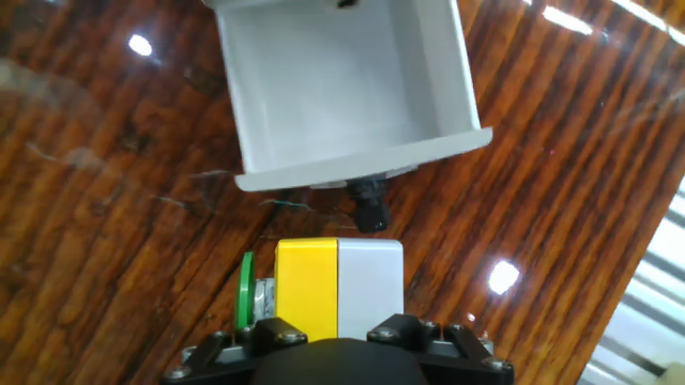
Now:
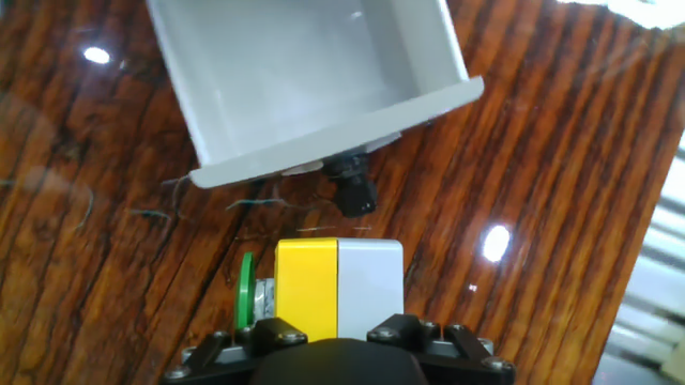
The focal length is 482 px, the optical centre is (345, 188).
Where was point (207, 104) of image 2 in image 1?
[253, 118]
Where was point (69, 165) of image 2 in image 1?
[128, 155]
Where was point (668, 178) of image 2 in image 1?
[655, 235]
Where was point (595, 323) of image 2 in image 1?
[572, 358]
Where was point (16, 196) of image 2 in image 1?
[79, 175]
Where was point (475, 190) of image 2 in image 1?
[478, 223]
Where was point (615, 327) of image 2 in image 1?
[591, 365]
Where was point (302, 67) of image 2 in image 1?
[339, 96]
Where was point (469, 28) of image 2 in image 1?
[491, 78]
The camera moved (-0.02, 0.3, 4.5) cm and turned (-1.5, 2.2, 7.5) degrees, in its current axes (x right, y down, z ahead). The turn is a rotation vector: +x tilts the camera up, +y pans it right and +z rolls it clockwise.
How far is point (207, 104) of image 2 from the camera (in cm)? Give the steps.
In image 1: (253, 118)
Lens distortion: small
Corrected for the turn = (253, 118) rotated by (1.5, -2.2, -7.5) degrees = (224, 118)
Shift in x = 224 - 207 = 17 px
Pixels from centre = 224 - 345 = -121 px
Depth = (focal length * move right - pixels from centre * move ahead) / shift = (482 * (-0.02) - (-121) * 4.5) / 17 = (-9.64 - (-544.5)) / 17 = 534.86 / 17 = 31.5 cm
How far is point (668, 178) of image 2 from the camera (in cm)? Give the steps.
In image 1: (655, 235)
Lens distortion: small
Corrected for the turn = (655, 235) rotated by (1.5, -2.2, -7.5) degrees = (632, 183)
Shift in x = 632 - 668 = -36 px
Pixels from centre = 632 - 345 = 287 px
Depth = (focal length * move right - pixels from centre * move ahead) / shift = (482 * (-0.02) - 287 * 4.5) / (-36) = (-9.64 - 1291.5) / (-36) = -1301.14 / (-36) = 36.1 cm
